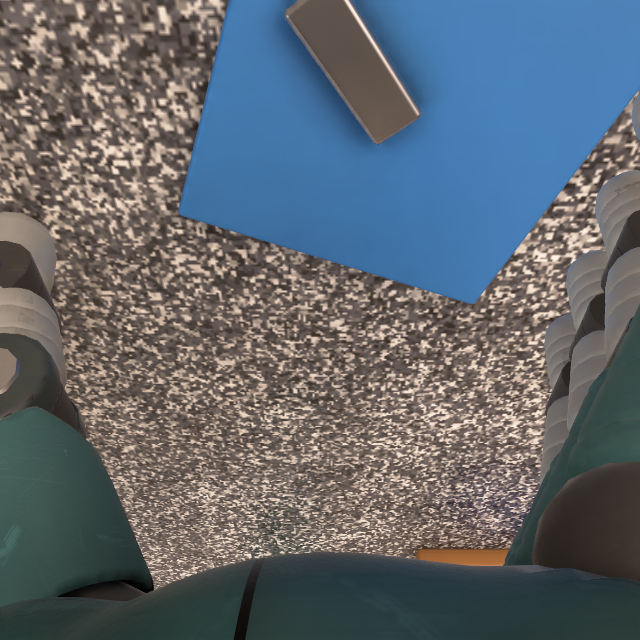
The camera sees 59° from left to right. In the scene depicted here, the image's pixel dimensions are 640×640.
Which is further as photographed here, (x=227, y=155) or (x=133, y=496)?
(x=133, y=496)

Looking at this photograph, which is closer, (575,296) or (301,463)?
(575,296)

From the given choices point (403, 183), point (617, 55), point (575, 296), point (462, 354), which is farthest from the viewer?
point (462, 354)

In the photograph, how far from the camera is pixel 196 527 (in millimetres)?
401

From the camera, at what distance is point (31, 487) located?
3.16 inches

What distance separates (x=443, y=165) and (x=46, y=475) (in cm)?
16.3

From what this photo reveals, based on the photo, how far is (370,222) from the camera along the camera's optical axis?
0.708 feet

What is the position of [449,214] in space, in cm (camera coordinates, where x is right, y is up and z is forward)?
(4.9, 4.0, 21.3)

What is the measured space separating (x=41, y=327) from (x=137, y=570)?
0.056 meters

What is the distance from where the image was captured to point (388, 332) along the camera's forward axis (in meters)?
0.264

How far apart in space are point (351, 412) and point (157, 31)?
20.4 centimetres

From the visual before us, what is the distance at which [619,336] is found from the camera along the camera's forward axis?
0.322ft

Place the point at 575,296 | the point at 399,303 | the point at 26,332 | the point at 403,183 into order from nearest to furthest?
the point at 26,332 → the point at 575,296 → the point at 403,183 → the point at 399,303

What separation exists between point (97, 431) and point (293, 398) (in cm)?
11.6

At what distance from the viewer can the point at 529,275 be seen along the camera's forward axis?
0.240m

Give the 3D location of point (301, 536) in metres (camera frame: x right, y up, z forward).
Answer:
(-0.013, -0.157, 0.410)

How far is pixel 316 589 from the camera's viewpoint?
0.038 m

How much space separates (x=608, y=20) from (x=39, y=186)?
19.9 centimetres

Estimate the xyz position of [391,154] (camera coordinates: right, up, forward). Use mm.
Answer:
(25, 58, 196)

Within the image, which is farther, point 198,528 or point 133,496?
point 198,528

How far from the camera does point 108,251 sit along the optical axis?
0.762 feet

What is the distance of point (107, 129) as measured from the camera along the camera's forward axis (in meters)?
0.196

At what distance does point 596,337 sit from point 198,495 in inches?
11.95
